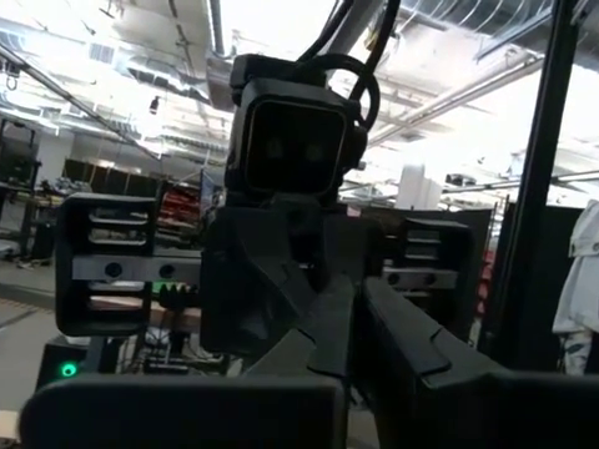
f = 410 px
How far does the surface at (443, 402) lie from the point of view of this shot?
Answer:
Roughly 52 millimetres from the viewpoint.
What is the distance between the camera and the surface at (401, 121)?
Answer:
Depth: 4693 millimetres.
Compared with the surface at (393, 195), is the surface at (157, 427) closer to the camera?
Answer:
yes
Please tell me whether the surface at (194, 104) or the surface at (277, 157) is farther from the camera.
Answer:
The more distant is the surface at (194, 104).
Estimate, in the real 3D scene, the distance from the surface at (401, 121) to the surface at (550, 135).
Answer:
Straight line: 4287 millimetres.
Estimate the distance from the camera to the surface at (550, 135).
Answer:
Looks like 617 millimetres.
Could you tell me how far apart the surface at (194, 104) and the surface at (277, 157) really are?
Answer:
About 5772 millimetres.
